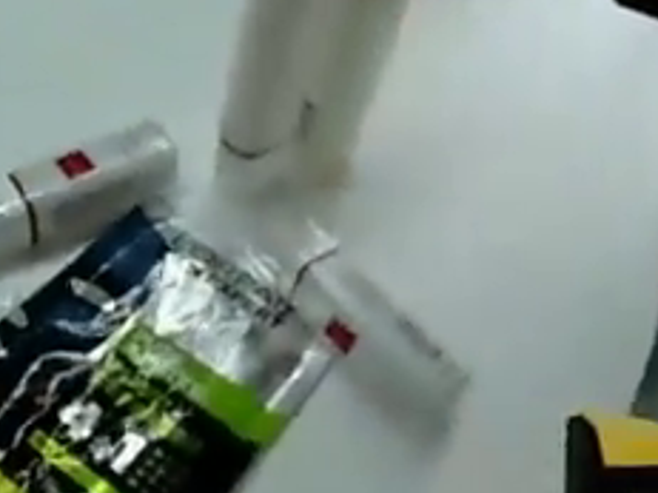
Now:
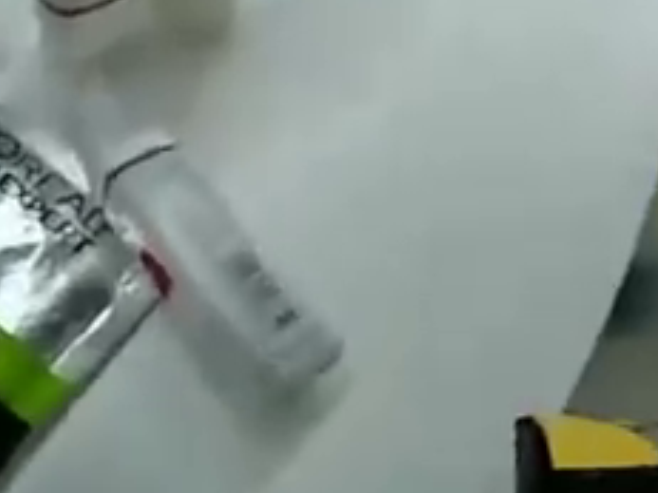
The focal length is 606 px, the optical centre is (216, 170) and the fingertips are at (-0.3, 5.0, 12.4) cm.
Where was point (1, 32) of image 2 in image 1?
[185, 168]
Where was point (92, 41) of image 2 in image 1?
[260, 177]
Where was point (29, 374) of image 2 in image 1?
[252, 410]
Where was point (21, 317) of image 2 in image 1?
[240, 372]
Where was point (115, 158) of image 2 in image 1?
[304, 257]
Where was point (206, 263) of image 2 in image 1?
[380, 324]
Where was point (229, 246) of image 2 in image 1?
[394, 311]
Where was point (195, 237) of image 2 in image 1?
[368, 308]
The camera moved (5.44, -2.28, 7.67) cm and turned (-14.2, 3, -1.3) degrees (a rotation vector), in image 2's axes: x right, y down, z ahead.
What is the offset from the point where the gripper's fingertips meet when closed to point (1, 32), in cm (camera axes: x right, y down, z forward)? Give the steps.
Same point in image 1: (185, 168)
Lens distortion: too large to triangulate
Depth by eye ≈ 23.7 cm
Right of the camera ≈ -9.0 cm
Down from the camera ≈ -5.8 cm
From the fingertips = (right, down, depth) - fingertips = (-9.0, -5.8, 23.7) - (-0.3, 5.0, 12.4) = (-8.7, -10.8, 11.3) cm
Would the fingertips close on that exact spot? no
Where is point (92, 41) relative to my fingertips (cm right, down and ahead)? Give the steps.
Same point in image 1: (260, 177)
Lens distortion: small
Corrected for the turn = (260, 177) rotated by (14.2, -3, 1.3) degrees = (230, 25)
Disparity in x = 230 - 92 = 138 px
Pixels from centre = 230 - 216 = 14 px
Depth = (focal length · move right - pixels from centre · move ahead) / disparity = (606 · 5.44 - 14 · 7.67) / 138 = (3296.64 - 107.38) / 138 = 3189.26 / 138 = 23.1 cm
Right of the camera ≈ -4.9 cm
Down from the camera ≈ -5.1 cm
From the fingertips = (right, down, depth) - fingertips = (-4.9, -5.1, 23.1) - (-0.3, 5.0, 12.4) = (-4.6, -10.1, 10.7) cm
Would the fingertips close on that exact spot? no
